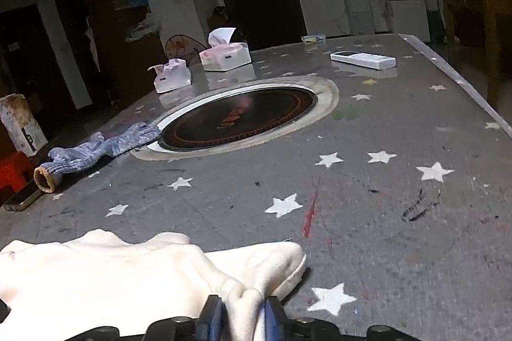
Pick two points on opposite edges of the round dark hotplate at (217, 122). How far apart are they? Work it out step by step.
True size ≈ 23.5 cm
Opposite edges: (159, 142), (311, 91)
Size in the image = √((311 - 159)² + (142 - 91)²) = 160 px
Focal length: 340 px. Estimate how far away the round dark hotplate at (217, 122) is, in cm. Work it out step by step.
Distance = focal length · true size / size in the image = 340 · 23.5 / 160 = 49.9 cm
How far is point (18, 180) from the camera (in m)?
1.67
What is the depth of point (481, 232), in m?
0.18
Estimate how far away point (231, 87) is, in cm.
62.3
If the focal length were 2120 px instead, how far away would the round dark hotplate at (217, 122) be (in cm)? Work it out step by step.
Distance = focal length · true size / size in the image = 2120 · 23.5 / 160 = 311.4 cm
